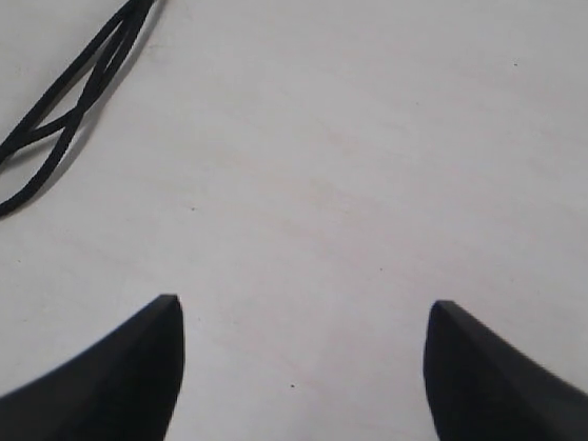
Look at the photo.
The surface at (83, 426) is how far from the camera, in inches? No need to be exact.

3

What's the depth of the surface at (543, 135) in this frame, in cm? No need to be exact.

37

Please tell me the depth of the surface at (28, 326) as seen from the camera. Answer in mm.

267

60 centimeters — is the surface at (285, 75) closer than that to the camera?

yes

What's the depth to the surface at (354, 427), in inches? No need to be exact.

10

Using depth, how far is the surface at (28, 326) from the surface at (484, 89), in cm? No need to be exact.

33

